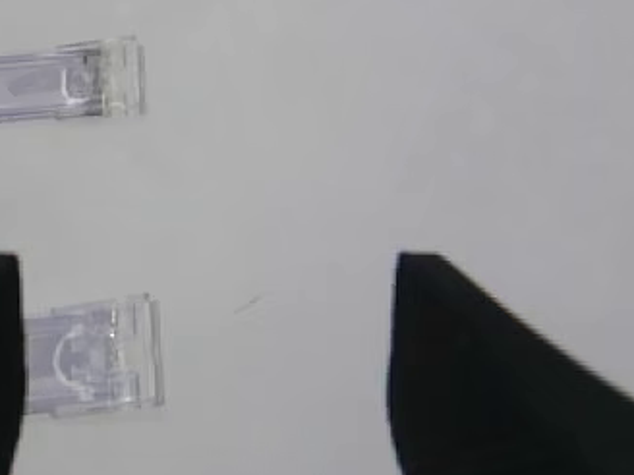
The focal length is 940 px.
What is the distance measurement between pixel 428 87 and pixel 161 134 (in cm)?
11.3

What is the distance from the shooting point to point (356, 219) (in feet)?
1.18

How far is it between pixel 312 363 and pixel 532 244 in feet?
0.32

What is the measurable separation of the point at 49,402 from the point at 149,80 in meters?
0.14

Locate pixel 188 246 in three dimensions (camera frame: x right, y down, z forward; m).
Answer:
(-0.047, 0.003, 0.344)

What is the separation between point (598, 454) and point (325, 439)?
0.799ft

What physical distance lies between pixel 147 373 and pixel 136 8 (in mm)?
169

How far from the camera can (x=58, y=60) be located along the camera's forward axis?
38.1 cm

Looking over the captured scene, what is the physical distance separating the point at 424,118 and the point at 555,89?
59mm

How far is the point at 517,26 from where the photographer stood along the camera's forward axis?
420 mm

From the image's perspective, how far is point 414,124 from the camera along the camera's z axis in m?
0.39

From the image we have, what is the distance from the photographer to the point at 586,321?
351 mm

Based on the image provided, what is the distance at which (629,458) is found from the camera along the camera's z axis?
0.08 m

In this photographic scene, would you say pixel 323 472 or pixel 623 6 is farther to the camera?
pixel 623 6

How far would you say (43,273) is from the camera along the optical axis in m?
0.33

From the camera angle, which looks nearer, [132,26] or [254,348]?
[254,348]

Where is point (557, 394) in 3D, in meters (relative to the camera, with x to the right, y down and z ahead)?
(0.021, 0.014, 0.089)

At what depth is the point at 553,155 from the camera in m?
0.39

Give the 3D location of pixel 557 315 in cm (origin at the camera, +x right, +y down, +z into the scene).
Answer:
(8.3, 2.6, 35.0)

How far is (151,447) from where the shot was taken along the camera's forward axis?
0.31 m

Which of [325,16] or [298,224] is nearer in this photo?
[298,224]
